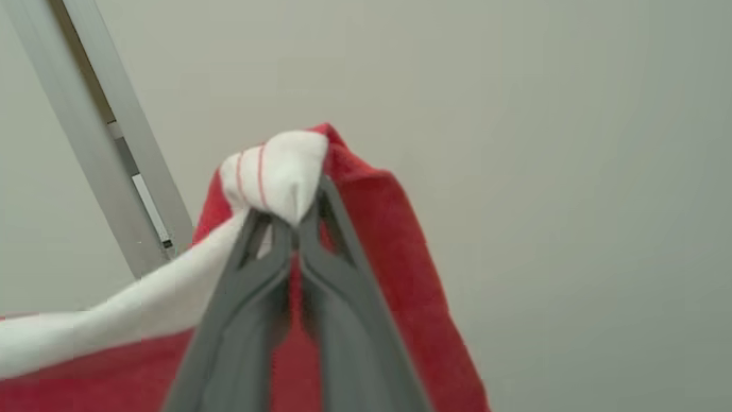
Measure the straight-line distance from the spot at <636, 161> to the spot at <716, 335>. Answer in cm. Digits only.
19.4
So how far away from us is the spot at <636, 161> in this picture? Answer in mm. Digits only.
512
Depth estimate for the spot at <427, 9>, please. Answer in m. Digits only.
0.463
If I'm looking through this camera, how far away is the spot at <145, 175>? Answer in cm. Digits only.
49.8
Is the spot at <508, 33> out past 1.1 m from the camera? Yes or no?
No
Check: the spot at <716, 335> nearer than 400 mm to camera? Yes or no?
No
